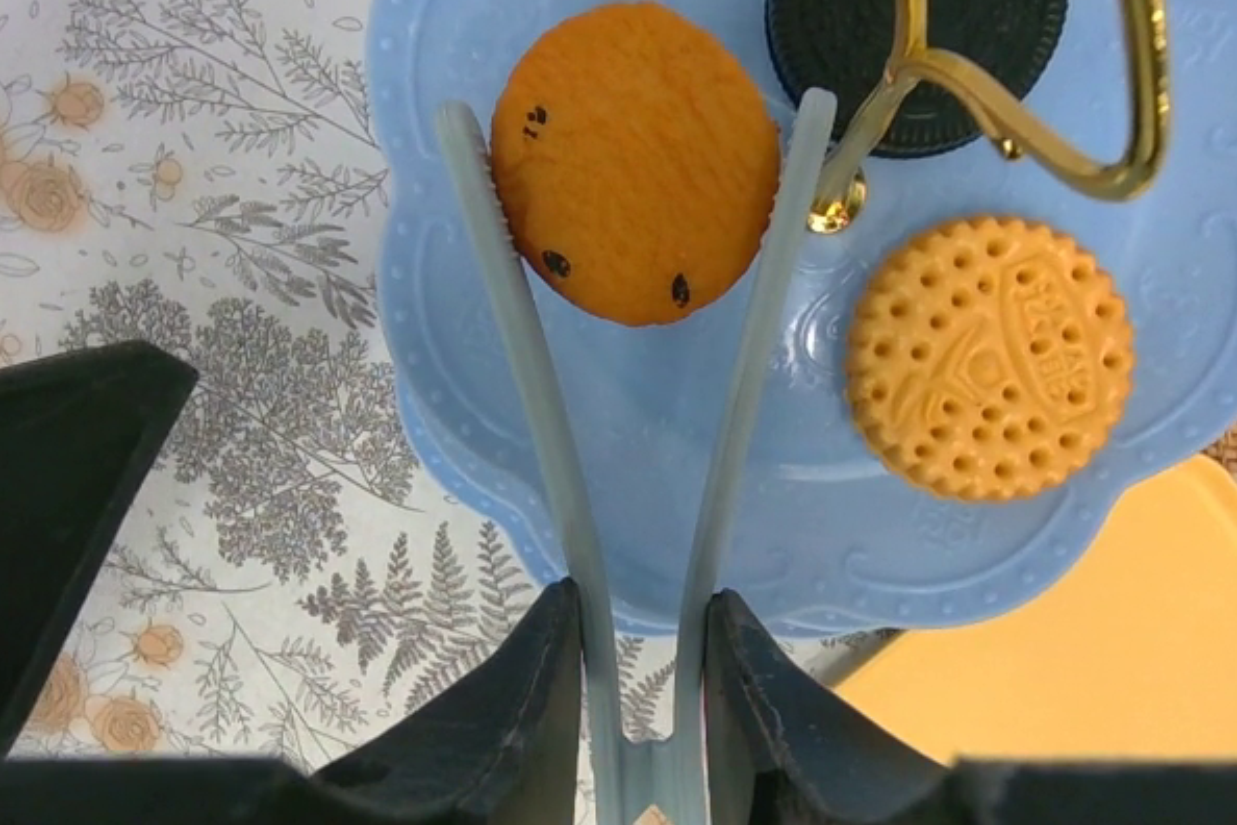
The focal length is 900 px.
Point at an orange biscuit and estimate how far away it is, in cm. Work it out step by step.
Pixel: (988, 367)
Endpoints: (848, 358), (1131, 358)
Size in the image = 1131 - 848 = 283 px
Actual size ≈ 4.7 cm
Distance from the camera = focal length × actual size / size in the image = 900 × 4.7 / 283 = 14.9 cm
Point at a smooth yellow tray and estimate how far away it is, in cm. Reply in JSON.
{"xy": [1183, 655], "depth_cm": 36.4}
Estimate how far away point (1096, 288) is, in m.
0.145
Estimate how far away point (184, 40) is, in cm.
35.2
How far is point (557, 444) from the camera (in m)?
0.137
